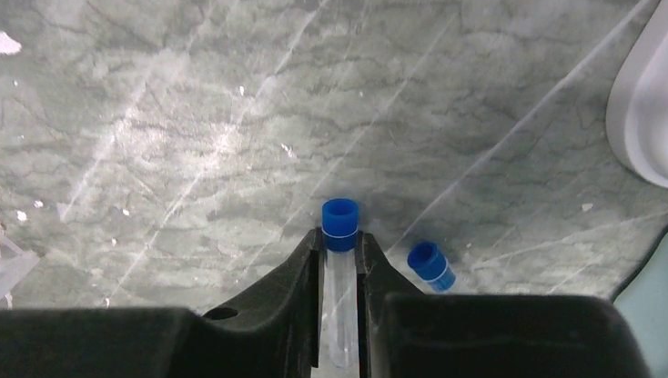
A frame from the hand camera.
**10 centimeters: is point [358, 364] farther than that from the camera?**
yes

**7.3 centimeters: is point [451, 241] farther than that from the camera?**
yes

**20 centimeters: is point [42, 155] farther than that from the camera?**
no

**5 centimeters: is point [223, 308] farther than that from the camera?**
yes

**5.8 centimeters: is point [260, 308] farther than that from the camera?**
yes

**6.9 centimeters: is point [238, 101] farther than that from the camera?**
yes

